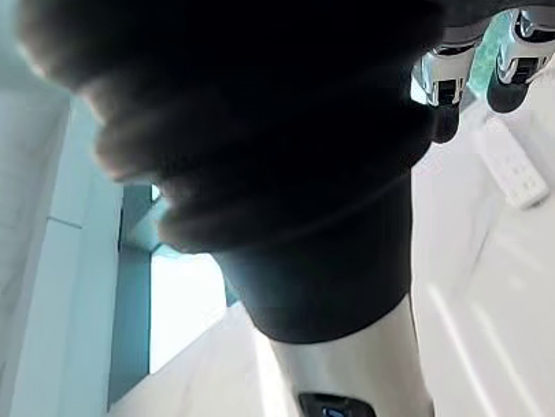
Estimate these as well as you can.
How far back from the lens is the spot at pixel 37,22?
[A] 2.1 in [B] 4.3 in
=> A
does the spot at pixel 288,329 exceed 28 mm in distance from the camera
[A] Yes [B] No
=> A
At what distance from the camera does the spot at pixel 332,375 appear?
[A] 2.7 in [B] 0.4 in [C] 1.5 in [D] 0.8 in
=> A
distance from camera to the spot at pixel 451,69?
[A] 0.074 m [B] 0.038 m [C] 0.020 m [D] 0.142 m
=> D
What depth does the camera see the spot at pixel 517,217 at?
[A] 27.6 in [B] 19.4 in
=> A
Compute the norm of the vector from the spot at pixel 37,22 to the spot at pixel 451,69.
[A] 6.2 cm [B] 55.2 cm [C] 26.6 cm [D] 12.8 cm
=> D
